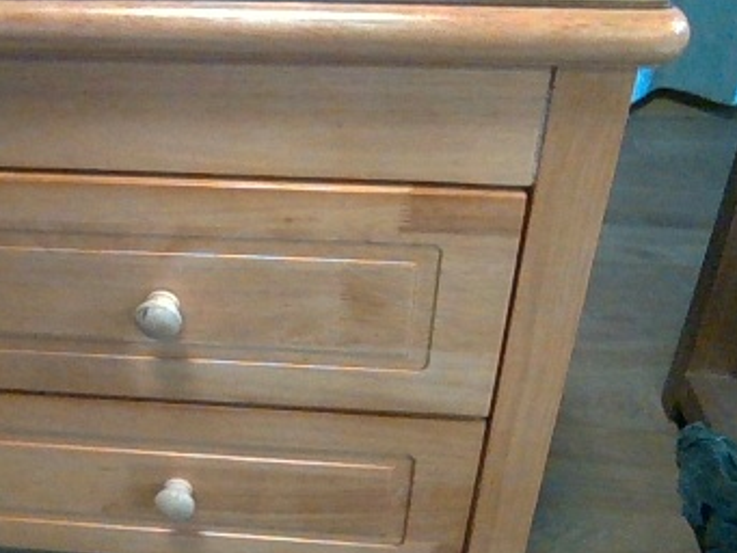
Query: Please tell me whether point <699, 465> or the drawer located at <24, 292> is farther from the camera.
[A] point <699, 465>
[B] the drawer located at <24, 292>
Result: B
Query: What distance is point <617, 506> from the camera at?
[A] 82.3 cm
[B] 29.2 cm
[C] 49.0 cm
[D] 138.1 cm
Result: A
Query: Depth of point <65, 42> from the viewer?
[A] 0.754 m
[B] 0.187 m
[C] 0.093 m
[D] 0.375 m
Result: D
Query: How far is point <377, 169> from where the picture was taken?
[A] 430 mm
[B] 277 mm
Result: A
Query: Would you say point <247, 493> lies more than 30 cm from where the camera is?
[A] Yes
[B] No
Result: A
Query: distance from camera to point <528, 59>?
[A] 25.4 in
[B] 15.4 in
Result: B
